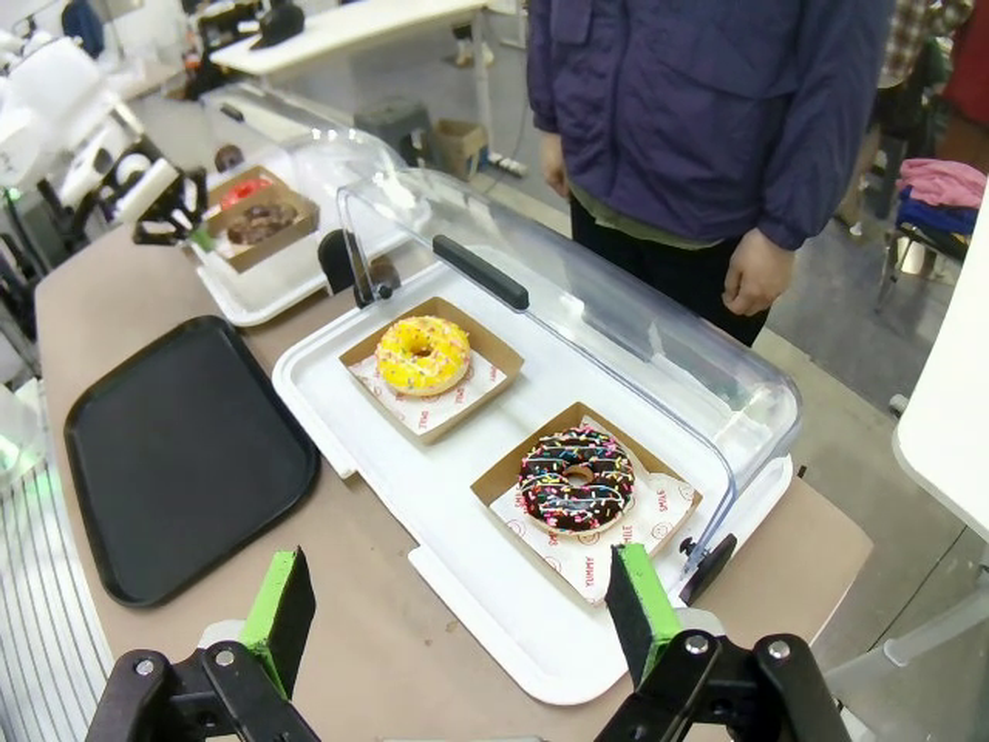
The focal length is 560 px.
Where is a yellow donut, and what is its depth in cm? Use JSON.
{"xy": [424, 351], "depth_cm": 55.5}
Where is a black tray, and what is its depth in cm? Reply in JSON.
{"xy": [190, 456], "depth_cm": 52.7}
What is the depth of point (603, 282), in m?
0.388
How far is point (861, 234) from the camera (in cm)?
195.8
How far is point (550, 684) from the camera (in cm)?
35.0
